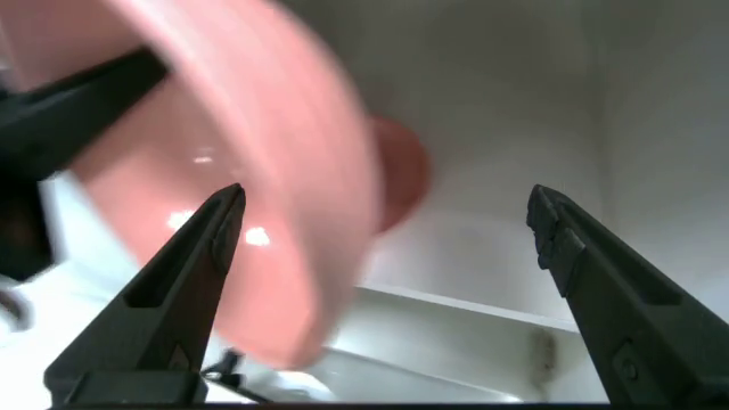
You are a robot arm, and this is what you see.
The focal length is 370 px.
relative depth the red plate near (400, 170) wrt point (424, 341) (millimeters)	-195
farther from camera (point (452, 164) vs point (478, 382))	point (478, 382)
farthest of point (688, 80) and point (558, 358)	point (558, 358)
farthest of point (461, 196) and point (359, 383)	point (359, 383)
